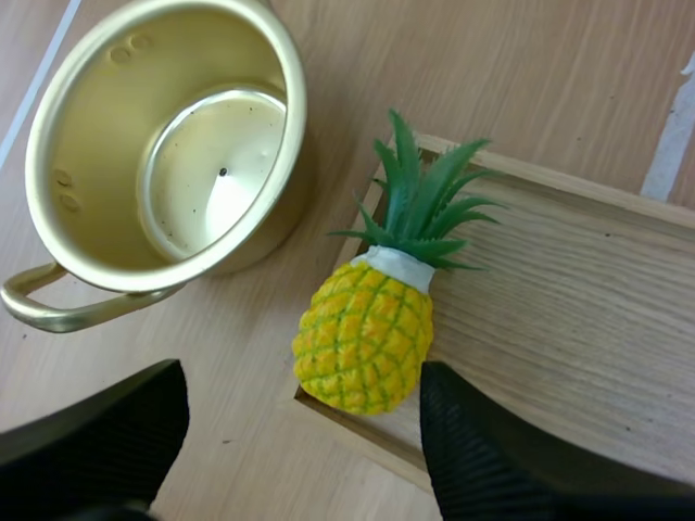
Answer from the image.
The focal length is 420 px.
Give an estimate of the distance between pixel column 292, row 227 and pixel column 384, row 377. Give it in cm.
11.8

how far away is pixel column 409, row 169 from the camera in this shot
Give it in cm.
18.1

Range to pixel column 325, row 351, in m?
0.171

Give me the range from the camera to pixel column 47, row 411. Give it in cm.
28.5

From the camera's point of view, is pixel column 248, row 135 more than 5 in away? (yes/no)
Yes.

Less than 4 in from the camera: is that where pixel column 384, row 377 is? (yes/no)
No.

